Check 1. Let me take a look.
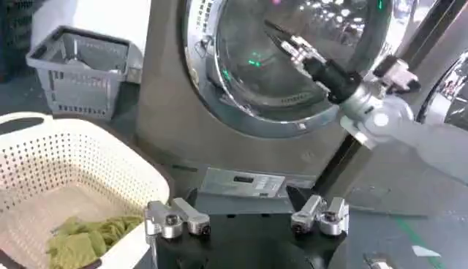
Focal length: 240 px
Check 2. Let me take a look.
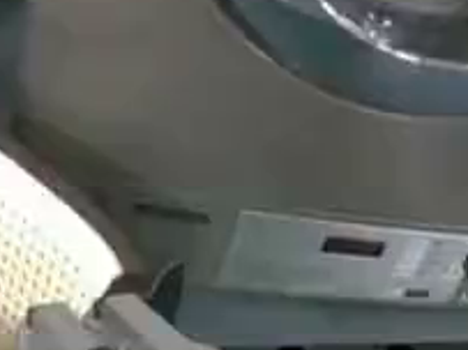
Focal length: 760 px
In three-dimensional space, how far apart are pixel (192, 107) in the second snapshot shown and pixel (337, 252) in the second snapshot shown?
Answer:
0.24 m
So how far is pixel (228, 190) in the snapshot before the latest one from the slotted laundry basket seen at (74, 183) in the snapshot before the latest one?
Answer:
0.46 m
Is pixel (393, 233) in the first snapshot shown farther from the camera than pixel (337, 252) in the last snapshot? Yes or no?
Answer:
Yes
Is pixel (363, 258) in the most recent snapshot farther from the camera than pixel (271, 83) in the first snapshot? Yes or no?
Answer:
Yes
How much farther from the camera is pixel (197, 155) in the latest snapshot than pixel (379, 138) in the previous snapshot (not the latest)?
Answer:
0.27 m
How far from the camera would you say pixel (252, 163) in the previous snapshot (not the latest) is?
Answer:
0.78 m
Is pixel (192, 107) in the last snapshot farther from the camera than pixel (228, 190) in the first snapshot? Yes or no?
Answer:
No
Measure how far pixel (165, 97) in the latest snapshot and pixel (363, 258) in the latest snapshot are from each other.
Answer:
0.30 m
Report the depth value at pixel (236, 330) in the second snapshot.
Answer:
0.81 m
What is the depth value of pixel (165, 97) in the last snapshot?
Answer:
0.68 m
